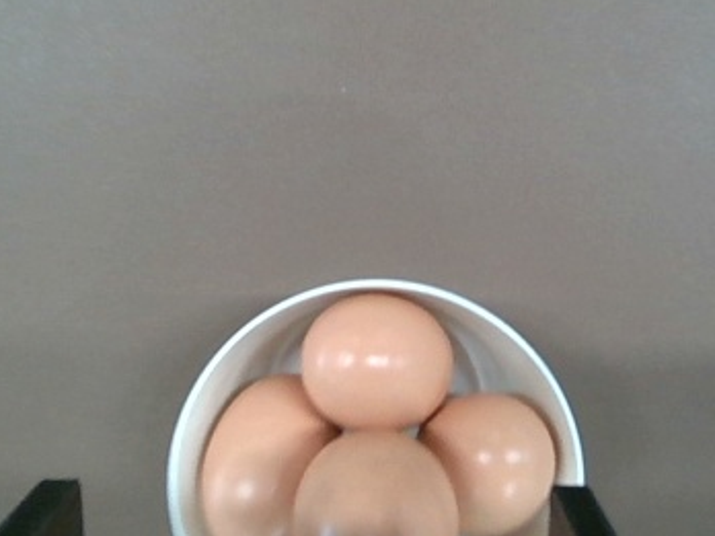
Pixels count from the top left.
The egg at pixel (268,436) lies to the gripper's left.
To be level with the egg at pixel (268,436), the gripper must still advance 6 centimeters.
